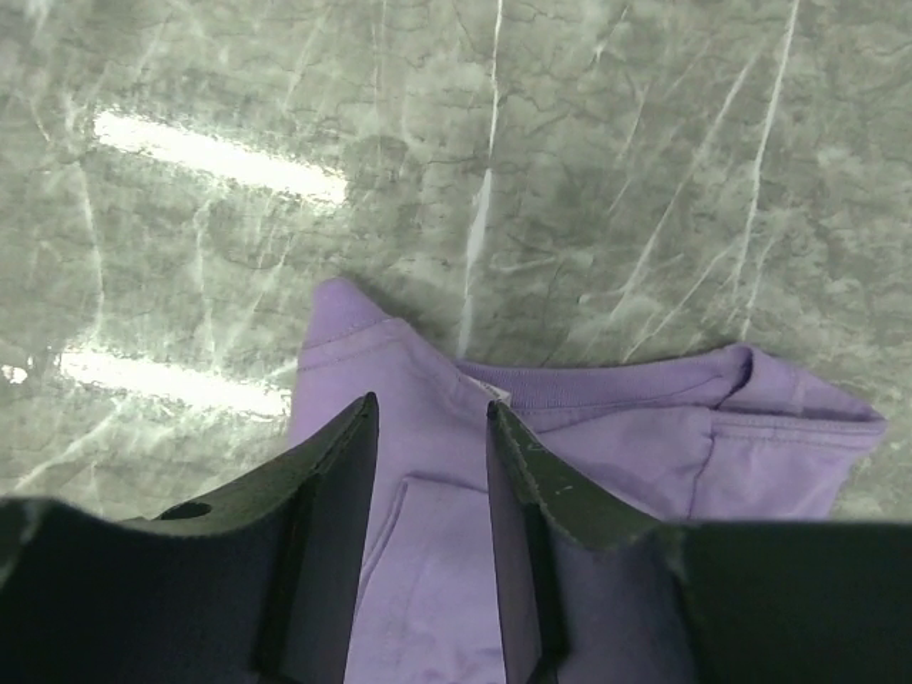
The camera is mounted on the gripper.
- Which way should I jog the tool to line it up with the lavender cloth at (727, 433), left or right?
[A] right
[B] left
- [A]
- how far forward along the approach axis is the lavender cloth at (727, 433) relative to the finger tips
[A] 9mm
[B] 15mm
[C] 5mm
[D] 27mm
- [D]
